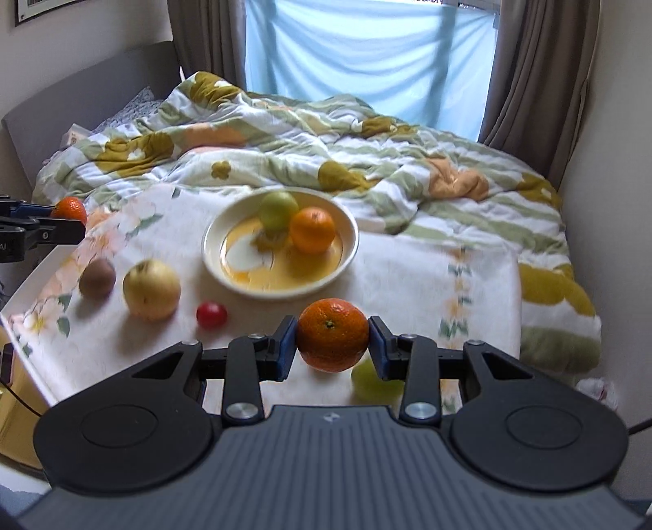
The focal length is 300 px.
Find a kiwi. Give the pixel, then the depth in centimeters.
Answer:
(97, 277), 30.2 centimeters

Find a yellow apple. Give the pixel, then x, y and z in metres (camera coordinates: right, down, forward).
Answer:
[151, 289], at (-0.188, 0.039, 0.278)

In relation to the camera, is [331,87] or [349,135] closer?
[349,135]

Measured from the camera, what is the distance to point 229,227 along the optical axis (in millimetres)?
400

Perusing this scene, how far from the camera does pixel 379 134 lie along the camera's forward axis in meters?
1.064

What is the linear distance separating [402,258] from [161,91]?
163.0 cm

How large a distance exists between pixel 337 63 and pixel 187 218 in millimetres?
1286

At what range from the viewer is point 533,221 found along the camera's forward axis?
2.379ft

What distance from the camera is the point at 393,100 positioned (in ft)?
4.432

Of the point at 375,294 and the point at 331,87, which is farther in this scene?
the point at 331,87

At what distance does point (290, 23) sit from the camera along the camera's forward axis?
1.230 meters

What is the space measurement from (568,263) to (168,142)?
129.1 cm

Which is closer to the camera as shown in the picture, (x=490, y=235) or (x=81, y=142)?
(x=490, y=235)

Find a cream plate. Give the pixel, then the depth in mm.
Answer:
(346, 257), 350 mm

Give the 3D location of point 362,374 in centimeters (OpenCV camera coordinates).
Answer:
(2.7, 10.3, 24.1)

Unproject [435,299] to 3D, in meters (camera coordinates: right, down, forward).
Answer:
(0.125, 0.056, 0.344)

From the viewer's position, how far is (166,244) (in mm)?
392

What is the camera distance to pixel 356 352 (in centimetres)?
11.8

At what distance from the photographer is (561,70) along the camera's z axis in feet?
2.586

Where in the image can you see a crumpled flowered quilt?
(326,139)

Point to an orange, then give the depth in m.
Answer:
(313, 230), 0.354 m

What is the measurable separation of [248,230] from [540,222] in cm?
78.0

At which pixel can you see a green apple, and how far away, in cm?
(369, 381), 23.6 cm
